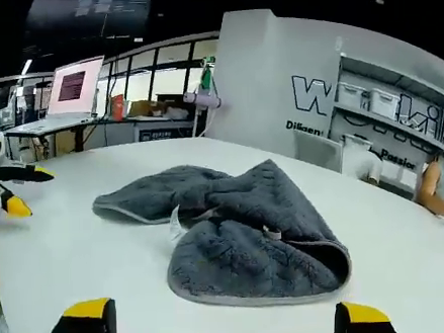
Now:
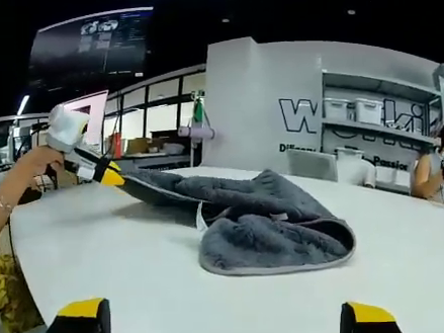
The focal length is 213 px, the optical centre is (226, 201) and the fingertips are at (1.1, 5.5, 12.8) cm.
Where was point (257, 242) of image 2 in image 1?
[235, 262]
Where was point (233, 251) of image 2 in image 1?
[205, 271]
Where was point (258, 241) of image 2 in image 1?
[236, 261]
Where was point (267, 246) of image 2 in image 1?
[246, 268]
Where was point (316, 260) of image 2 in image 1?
[298, 292]
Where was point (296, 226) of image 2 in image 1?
[286, 245]
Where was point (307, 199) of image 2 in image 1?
[309, 211]
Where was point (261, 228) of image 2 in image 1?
[243, 244]
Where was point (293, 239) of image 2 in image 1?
[279, 260]
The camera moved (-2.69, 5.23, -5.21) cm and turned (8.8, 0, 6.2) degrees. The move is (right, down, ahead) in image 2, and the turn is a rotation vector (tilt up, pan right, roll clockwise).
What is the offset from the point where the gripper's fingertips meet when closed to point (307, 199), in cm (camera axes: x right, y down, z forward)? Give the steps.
In image 1: (309, 211)
Lens distortion: small
Corrected for the turn = (309, 211) rotated by (-8.8, 0, -6.2) degrees = (313, 235)
Shift in y = 235 - 199 = 36 px
Pixels from centre = 235 - 201 = 34 px
Depth = (focal length * move down - pixels from centre * move ahead) / shift = (213 * 5.23 - 34 * (-5.21)) / 36 = (1113.99 - (-177.14)) / 36 = 1291.13 / 36 = 35.9 cm
Right of the camera: about 14.4 cm
Down from the camera: about -0.4 cm
Offset = (right, down, depth) - fingertips = (14.4, -0.4, 35.9) - (1.1, 5.5, 12.8) = (13.3, -5.9, 23.1) cm
Between the fingers? no
